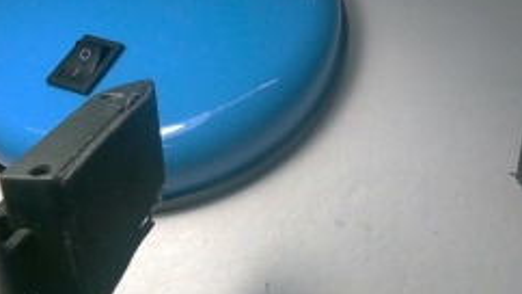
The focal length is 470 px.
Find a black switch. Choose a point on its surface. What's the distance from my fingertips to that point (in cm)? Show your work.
Where the fingertips would meet: at (344, 137), depth ≈ 11.2 cm
Black switch: at (85, 65), depth ≈ 14.3 cm
Forward = object depth - fingertip depth = 14.3 - 11.2 = 3.1 cm
Right of the fingertips ≈ -7.7 cm
Down from the fingertips ≈ -2.0 cm
Straight-line distance = √(forward² + right² + down²) = √(3.1² + (-7.7)² + (-2.0)²) = 8.5 cm
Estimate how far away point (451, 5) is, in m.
0.19
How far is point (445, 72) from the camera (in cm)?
17.1
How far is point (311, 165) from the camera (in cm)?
15.1
